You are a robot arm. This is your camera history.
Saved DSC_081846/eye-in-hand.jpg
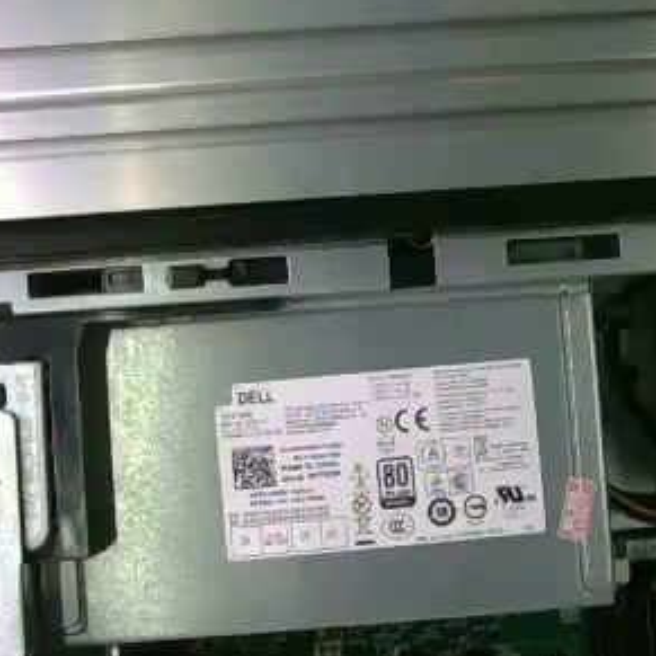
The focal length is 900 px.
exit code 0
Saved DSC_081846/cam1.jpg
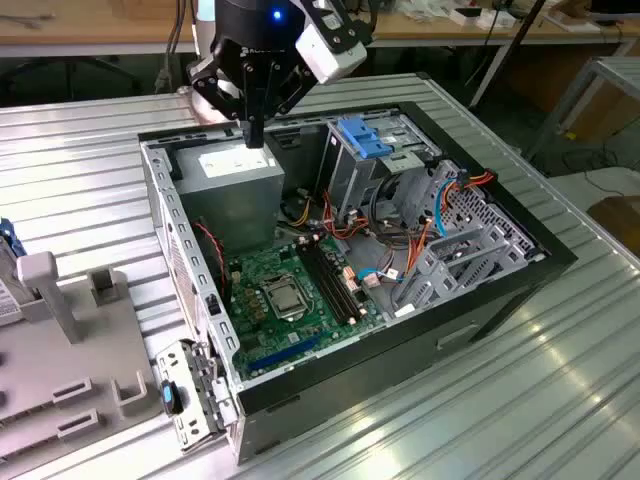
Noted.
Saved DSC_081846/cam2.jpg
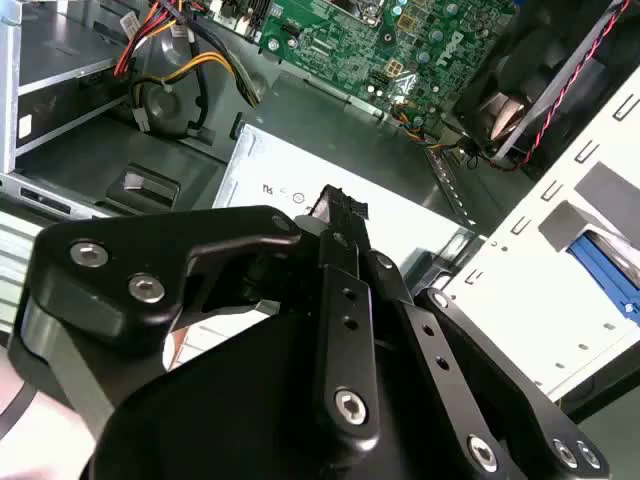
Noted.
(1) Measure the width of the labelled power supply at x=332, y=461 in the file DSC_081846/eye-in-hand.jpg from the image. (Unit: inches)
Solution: 3.0
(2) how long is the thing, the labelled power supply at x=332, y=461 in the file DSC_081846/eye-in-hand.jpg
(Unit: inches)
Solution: 4.7
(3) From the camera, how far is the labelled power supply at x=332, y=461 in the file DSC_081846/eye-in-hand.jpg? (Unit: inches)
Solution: 8.5
